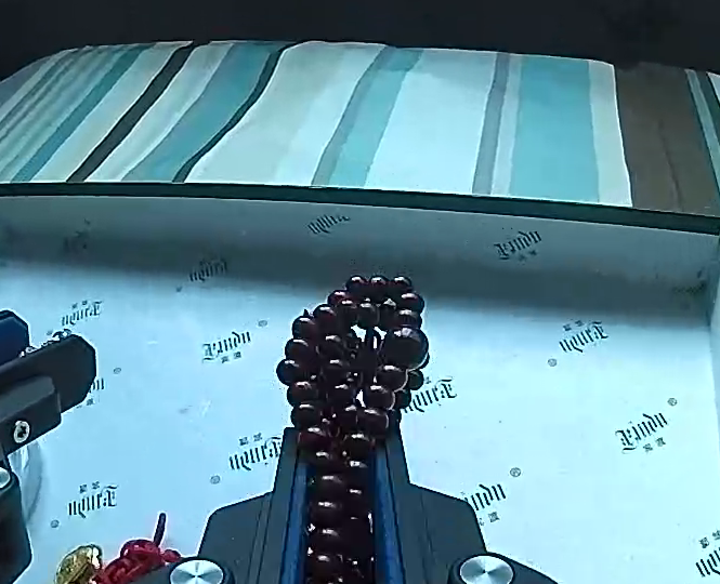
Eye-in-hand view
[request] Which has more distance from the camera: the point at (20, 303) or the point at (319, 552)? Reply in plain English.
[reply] That's the point at (20, 303).
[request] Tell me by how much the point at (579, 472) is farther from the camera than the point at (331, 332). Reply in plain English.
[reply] 2.6in farther.
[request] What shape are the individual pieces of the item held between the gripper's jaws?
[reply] They are round, like small balls.
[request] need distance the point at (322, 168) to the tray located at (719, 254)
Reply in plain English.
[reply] Estimated: 7.3in.
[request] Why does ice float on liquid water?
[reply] Ice floats because water expands as it freezes, making ice less dense than liquid water.
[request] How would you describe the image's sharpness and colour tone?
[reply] Slightly soft, with a cool bluish tint.
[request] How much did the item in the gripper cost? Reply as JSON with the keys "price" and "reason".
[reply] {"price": null, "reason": "The photo can't show what the item cost."}
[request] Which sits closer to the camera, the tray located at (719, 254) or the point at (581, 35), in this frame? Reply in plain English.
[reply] The tray located at (719, 254) is in front.
